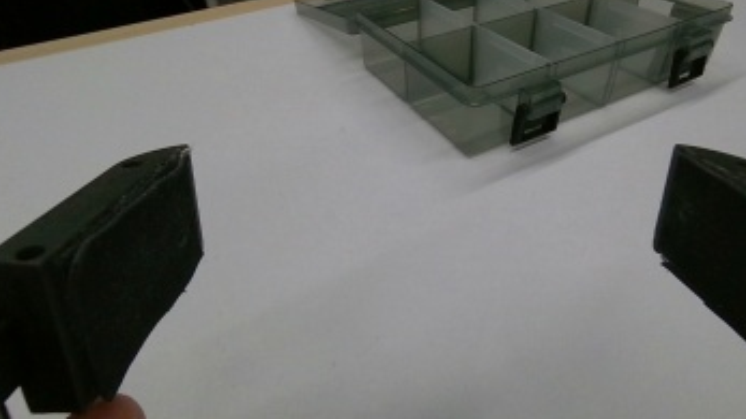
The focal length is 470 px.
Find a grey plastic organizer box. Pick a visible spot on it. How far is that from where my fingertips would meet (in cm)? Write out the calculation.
Where the fingertips would meet: at (437, 169), depth ≈ 11.2 cm
Grey plastic organizer box: at (508, 44), depth ≈ 25.5 cm
Ahead = object depth - fingertip depth = 25.5 - 11.2 = 14.3 cm
Right of the fingertips ≈ 5.2 cm
Down from the fingertips ≈ -6.6 cm
Total distance = sqrt(ahead^2 + right^2 + down^2) = sqrt(14.3^2 + 5.2^2 + (-6.6)^2) = 16.6 cm
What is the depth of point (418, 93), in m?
0.270
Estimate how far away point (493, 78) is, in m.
0.277
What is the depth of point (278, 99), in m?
0.298
